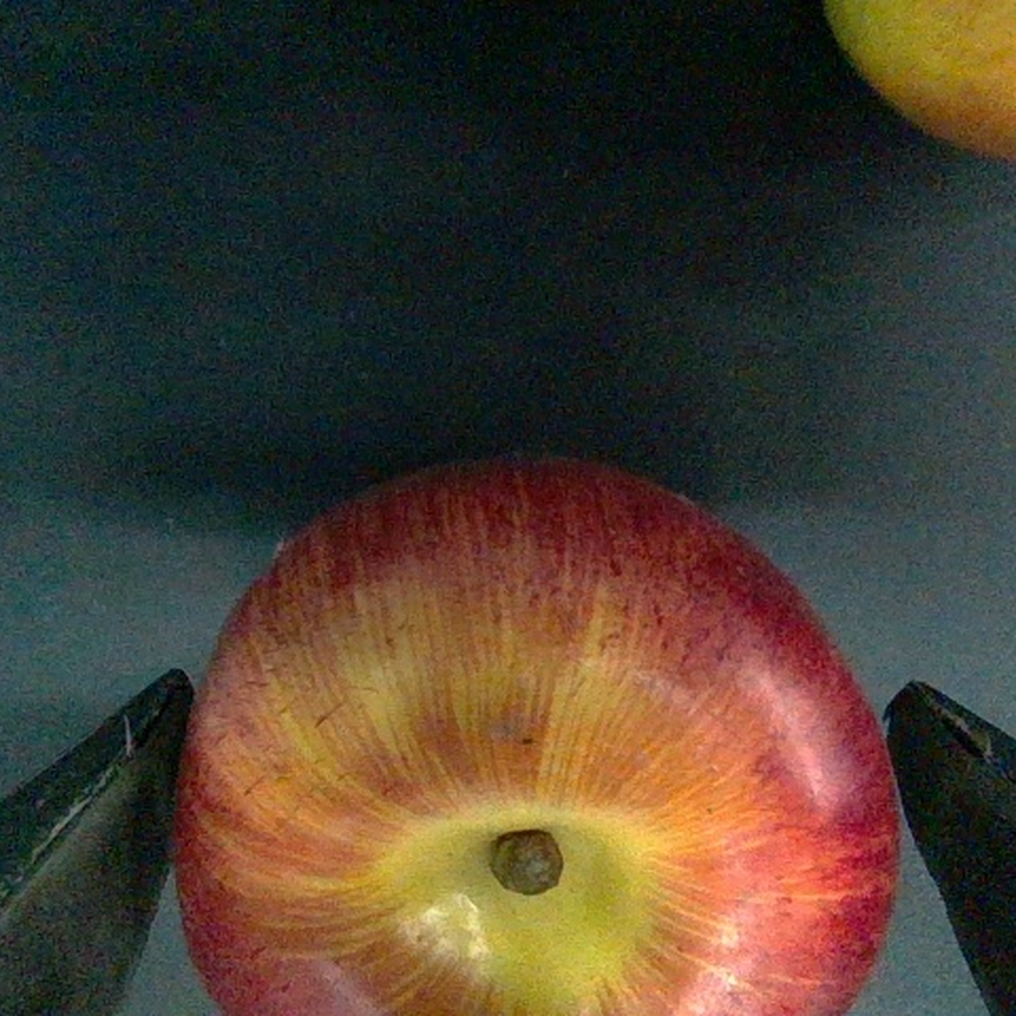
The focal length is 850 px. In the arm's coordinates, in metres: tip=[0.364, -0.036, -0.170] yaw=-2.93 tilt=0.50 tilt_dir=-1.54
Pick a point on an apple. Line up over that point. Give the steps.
Apple: pixel (536, 750)
Where the gripper would land: (538, 706)
Gap right in the picture: about -0.005 m
Gap up in the picture: about 0.003 m
Picture right, in the arm's axes = (cos(yaw), sin(yaw)) = (cos(-2.93), sin(-2.93)) = (-0.978, -0.210)
Picture up, in the arm's axes = (-sin(yaw), cos(yaw)) = (0.210, -0.978)
Move = gap right * picture right + gap up * picture up = -0.005 * (-0.978, -0.210) + 0.003 * (0.210, -0.978) = (0.006, -0.002) m
Goal = tip + move = (0.364, -0.036) + (0.006, -0.002) = (0.370, -0.038) m
Length of the move = sqrt(0.006^2 + (-0.002)^2) = 0.006 m
Lined up already (within 0.02 m)? 0.006 < 0.02, so yes
